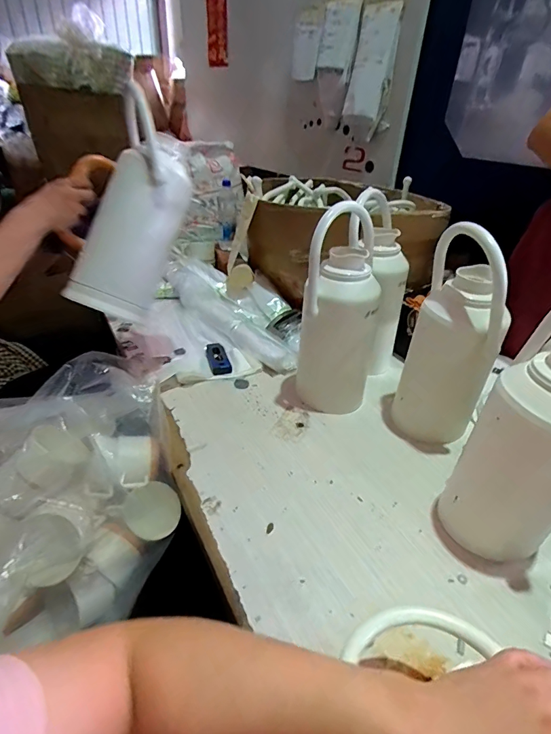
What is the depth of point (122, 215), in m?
0.772
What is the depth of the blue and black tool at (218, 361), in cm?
107.8
